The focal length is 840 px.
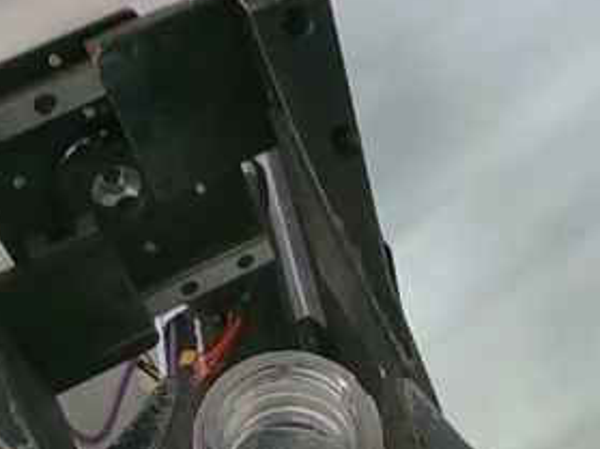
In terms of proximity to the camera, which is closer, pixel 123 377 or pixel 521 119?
pixel 521 119

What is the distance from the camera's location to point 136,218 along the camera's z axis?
258mm

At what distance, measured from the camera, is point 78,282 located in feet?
0.809

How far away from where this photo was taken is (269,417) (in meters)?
0.131

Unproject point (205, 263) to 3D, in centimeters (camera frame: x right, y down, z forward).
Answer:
(-3.1, 1.3, 27.5)

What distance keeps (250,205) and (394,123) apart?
0.332 metres

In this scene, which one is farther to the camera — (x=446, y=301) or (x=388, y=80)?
(x=388, y=80)

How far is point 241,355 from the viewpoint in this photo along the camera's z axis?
0.541 metres

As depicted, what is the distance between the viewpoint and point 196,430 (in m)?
0.127

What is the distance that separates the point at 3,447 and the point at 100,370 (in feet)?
0.179

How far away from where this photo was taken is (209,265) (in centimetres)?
27.3

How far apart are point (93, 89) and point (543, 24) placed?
1.284 feet

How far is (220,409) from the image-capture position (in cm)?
13.0

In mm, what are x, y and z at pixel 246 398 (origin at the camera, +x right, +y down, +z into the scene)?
(-9, 28, 132)

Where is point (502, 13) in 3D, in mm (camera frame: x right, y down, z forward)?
(136, -141, 578)

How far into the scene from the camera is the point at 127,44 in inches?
8.56

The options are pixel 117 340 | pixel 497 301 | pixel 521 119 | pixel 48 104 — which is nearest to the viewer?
pixel 48 104

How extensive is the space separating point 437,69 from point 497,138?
0.095 m

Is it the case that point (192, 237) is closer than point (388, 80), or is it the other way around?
point (192, 237)

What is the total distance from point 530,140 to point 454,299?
0.352ft

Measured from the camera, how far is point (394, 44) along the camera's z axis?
63.8 cm

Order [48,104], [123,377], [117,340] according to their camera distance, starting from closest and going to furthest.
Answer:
[48,104] < [117,340] < [123,377]

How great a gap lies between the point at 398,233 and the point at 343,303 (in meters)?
0.291
